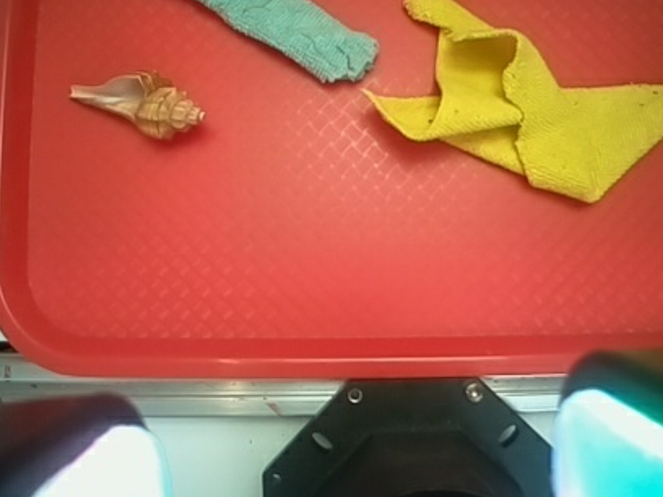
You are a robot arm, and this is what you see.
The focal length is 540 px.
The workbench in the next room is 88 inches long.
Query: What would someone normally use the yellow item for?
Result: Wiping and cleaning surfaces
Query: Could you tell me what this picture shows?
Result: A red tray holds a spiral seashell, a teal cloth and a crumpled yellow cloth, with dark gripper parts along the bottom edge.
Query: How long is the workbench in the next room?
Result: 88 inches
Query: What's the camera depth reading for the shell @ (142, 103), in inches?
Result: 10.3 inches
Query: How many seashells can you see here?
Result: There is one seashell.
